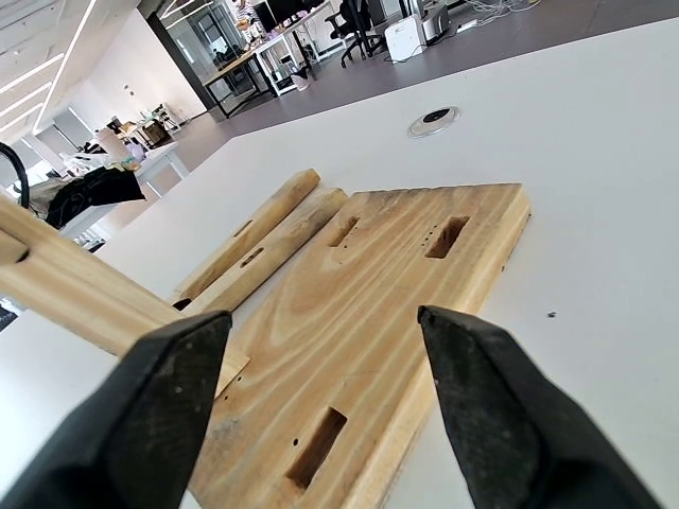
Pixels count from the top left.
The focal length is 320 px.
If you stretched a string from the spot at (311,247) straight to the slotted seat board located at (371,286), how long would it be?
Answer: ~8.6 centimeters
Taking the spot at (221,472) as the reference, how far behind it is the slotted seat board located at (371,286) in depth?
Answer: ~3.7 centimeters
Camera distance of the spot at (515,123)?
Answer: ~29.2 centimeters
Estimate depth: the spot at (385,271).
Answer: ~20.0 centimeters
